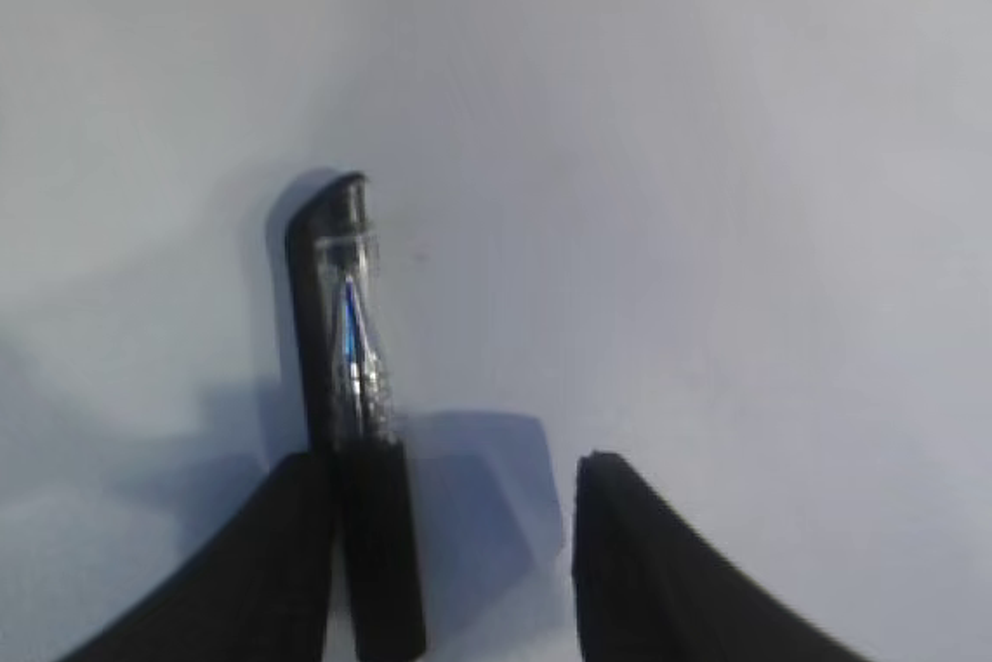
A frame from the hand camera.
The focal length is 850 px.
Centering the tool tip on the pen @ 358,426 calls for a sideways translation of 1.3 cm to the left.
